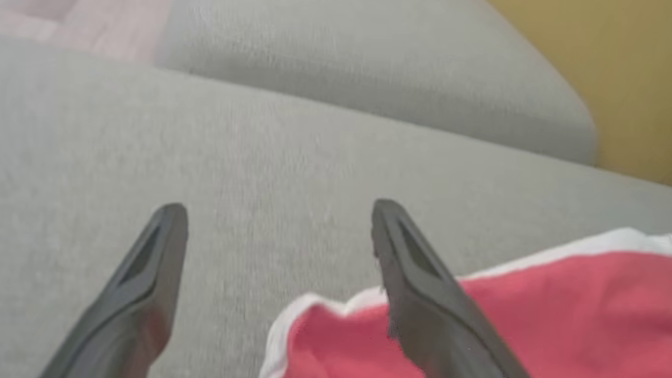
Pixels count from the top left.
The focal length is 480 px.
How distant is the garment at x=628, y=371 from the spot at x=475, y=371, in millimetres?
roughly 189 mm
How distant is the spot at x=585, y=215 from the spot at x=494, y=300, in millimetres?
roughly 178 mm
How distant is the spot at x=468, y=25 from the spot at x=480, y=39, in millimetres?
roughly 34 mm
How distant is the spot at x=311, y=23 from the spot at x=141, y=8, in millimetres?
roughly 889 mm
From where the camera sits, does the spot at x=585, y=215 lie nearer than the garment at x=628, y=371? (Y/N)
N
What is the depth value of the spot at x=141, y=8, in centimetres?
roughly 121.0 cm
